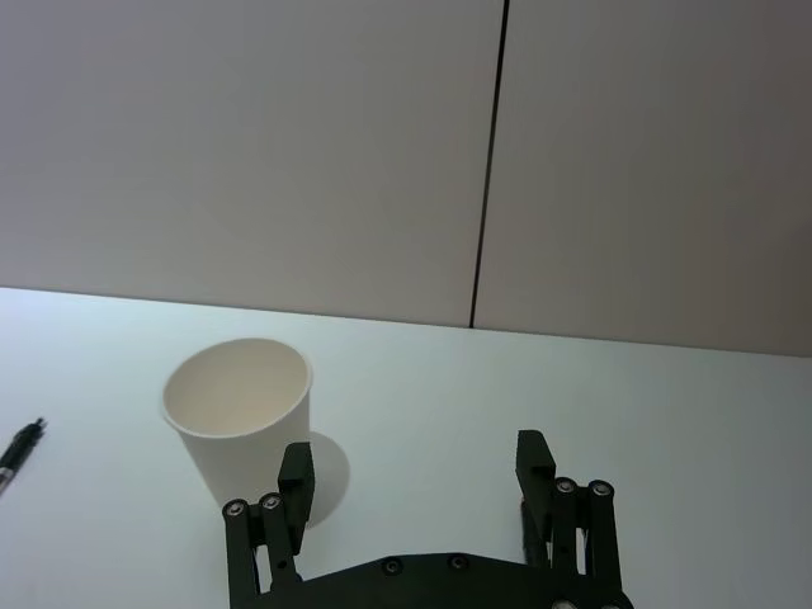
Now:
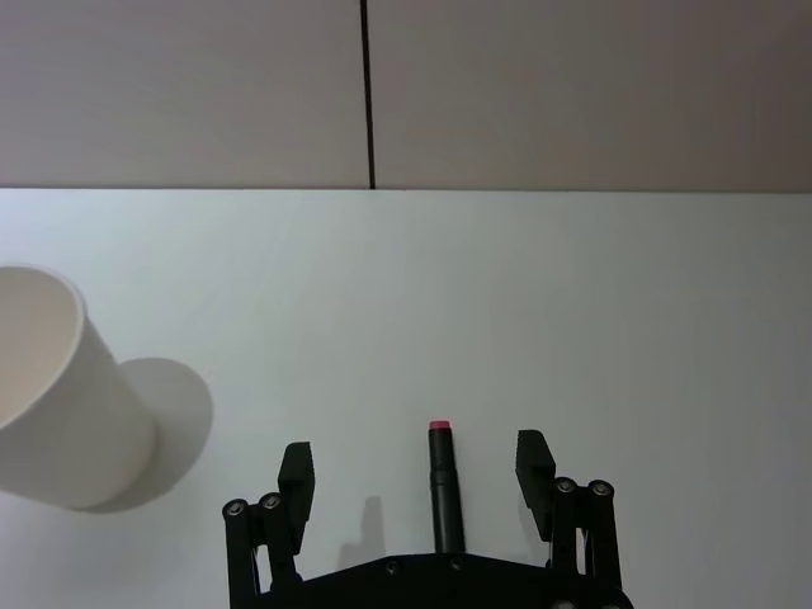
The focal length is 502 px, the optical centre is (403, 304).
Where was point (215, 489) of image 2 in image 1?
[341, 536]
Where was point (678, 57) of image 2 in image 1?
[713, 232]
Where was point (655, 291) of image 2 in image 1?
[711, 414]
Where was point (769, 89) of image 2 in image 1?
[790, 258]
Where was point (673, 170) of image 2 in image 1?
[718, 317]
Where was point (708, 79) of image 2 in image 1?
[739, 248]
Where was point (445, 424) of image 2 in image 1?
hidden
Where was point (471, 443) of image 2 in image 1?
hidden
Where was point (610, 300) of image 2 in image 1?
[671, 418]
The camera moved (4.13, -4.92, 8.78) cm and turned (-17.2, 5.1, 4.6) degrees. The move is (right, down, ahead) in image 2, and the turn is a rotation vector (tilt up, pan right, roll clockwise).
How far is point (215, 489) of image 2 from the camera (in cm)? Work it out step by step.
Match in image 1: (341, 536)
Lens distortion: small
With the camera's turn undone = (341, 536) rotated by (17.2, -5.1, -4.6) degrees = (314, 378)
Shift in y = 378 − 489 = -111 px
Pixels from centre = 378 − 304 = 74 px
Depth = (focal length × move down − pixels from centre × move ahead) ÷ shift = (502 × (-4.92) − 74 × 8.78) ÷ (-111) = (-2469.84 − 649.72) ÷ (-111) = -3119.56 ÷ (-111) = 28.1 cm
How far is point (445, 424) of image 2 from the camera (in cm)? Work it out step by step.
Match in image 1: hidden, so can't triangulate
Estimated depth ≈ 29.1 cm
